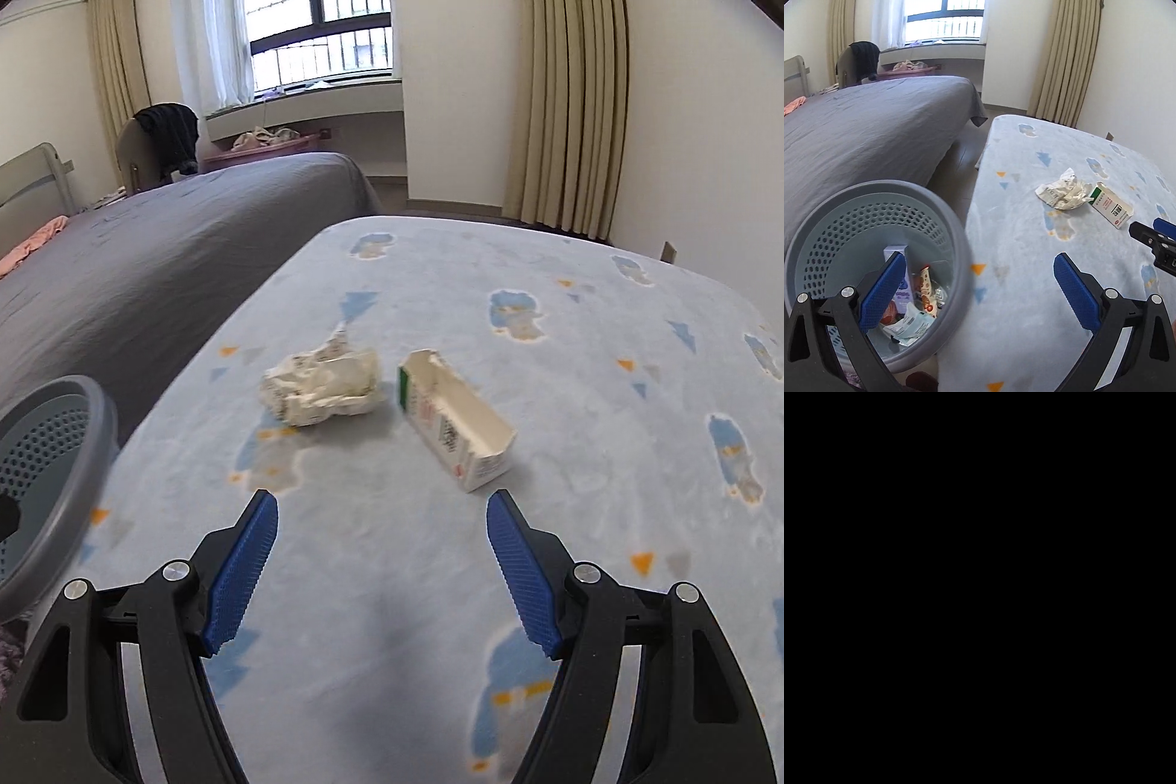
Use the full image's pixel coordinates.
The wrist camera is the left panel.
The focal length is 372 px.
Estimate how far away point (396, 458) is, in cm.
22.1
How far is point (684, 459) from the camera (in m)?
0.197
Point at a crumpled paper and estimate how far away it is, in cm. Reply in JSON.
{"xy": [319, 387], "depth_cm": 21.6}
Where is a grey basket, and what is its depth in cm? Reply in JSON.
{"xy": [96, 435], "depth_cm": 22.3}
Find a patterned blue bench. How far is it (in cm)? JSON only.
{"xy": [592, 435], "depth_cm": 22.1}
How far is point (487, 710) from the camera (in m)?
0.122
